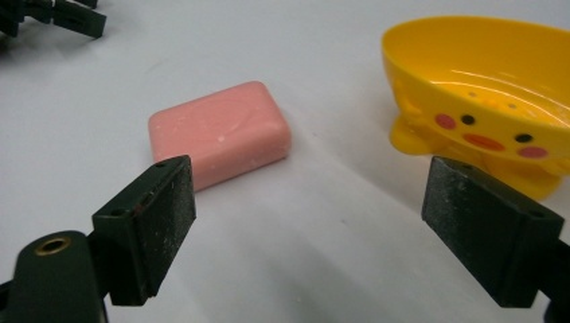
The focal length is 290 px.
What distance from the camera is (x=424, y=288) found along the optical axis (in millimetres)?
133

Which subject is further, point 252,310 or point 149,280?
point 252,310

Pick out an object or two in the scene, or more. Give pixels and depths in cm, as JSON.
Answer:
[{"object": "soap dish", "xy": [485, 88], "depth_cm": 16.6}, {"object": "soap bar", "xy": [222, 132], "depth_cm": 16.3}]

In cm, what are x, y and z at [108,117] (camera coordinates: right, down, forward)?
(-13.4, -3.3, 22.1)

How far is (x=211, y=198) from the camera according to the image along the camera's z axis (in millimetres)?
171

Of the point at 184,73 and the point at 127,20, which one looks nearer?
the point at 184,73

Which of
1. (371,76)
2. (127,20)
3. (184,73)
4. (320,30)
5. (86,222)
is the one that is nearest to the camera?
(86,222)

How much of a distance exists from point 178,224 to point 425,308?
0.11 m

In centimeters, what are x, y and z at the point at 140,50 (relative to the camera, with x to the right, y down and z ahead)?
(-13.5, -10.4, 27.3)

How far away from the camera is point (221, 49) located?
0.26 meters

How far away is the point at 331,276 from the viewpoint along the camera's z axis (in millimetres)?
139

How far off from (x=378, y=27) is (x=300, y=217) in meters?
0.20

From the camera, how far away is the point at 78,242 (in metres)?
0.06

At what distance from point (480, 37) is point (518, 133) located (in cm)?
7.3

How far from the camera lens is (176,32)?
11.26 inches

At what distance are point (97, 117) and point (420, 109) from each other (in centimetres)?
22.4

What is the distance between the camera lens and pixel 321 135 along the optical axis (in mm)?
192

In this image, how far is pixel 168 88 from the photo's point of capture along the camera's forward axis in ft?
0.77
